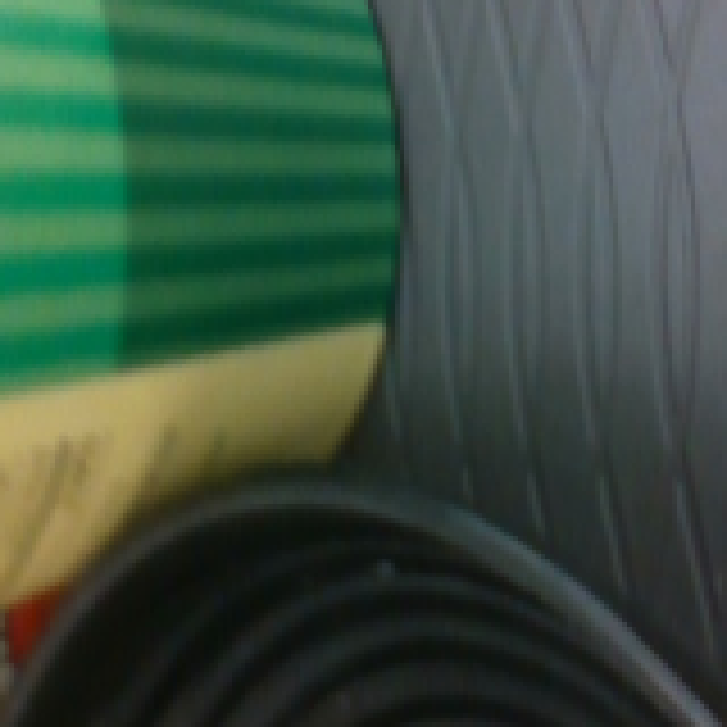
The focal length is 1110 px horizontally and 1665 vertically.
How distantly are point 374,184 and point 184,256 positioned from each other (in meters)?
0.035

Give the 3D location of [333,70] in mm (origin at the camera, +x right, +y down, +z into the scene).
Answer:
(-4, -25, 142)

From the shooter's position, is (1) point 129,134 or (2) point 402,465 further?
(2) point 402,465

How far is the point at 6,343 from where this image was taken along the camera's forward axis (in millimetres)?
103

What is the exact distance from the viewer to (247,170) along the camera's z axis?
0.127 m

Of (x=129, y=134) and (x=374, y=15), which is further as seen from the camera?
(x=374, y=15)

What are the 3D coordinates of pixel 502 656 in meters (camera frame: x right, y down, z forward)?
(0.016, 0.023, 0.130)

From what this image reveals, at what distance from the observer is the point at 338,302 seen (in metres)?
0.144

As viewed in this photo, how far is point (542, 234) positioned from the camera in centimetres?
14.0

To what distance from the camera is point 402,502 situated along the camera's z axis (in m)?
0.104

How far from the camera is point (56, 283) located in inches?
4.20

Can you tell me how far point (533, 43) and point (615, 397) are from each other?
31 millimetres

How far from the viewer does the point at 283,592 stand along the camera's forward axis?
136 mm

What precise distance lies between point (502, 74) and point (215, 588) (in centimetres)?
5.6

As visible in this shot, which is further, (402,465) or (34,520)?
(402,465)

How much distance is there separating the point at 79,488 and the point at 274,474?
2.1 cm

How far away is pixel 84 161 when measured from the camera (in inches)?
4.27

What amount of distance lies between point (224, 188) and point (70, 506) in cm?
2.8

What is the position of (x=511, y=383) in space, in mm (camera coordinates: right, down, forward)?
(19, 2, 143)

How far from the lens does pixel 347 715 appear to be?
144 millimetres
